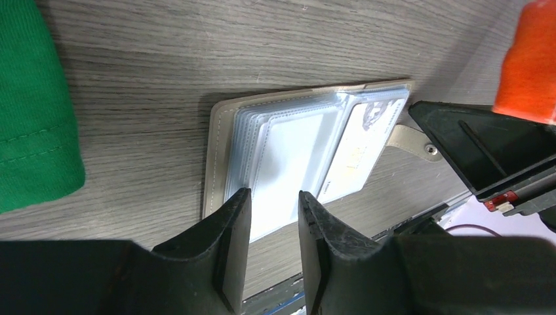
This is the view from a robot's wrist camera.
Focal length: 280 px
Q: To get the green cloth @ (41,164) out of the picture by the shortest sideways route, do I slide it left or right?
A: Left.
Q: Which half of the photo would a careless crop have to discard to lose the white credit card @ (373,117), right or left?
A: Right.
